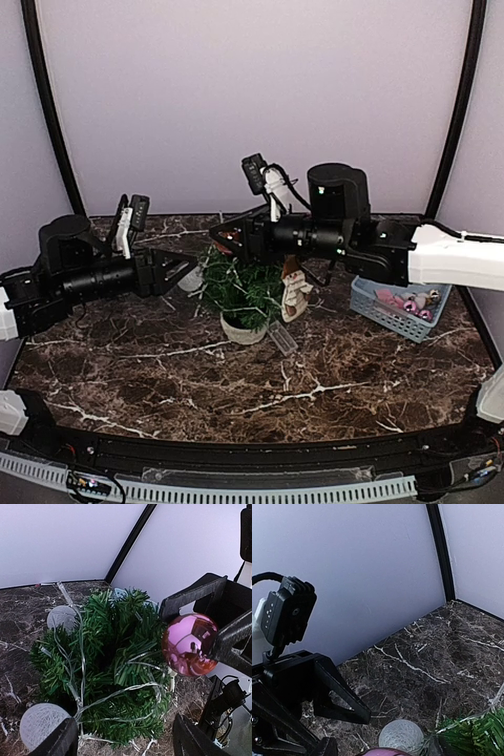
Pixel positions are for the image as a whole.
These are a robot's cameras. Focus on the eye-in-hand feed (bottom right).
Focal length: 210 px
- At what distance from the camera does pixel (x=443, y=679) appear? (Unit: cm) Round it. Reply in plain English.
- I'd estimate 49 centimeters.
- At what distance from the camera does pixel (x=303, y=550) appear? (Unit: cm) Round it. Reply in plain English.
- I'd estimate 53 centimeters.
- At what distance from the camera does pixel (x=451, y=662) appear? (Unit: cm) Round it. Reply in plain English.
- I'd estimate 53 centimeters.
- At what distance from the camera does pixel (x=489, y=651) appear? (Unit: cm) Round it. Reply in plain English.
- I'd estimate 52 centimeters.
